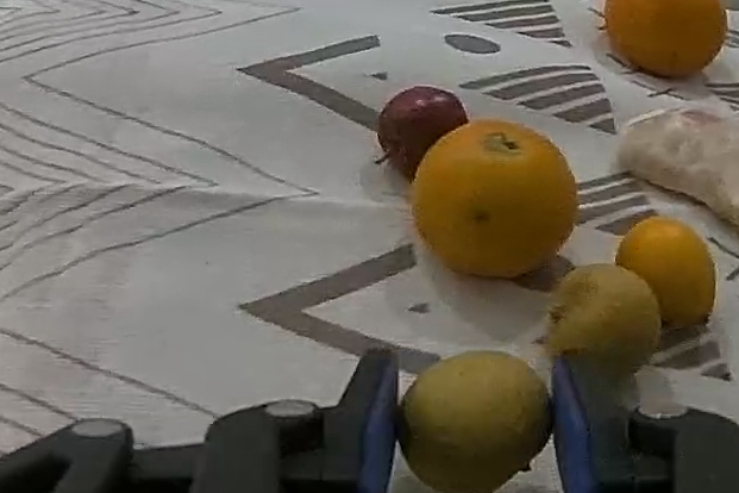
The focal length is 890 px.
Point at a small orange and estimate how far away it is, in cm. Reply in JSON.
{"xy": [669, 269], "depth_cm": 20.7}
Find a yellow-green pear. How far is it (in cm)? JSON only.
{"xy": [475, 422], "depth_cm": 12.9}
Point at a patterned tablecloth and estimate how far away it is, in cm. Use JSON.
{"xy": [37, 106], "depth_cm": 22.2}
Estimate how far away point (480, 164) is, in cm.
20.1
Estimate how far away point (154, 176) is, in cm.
21.2
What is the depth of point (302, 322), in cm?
19.0
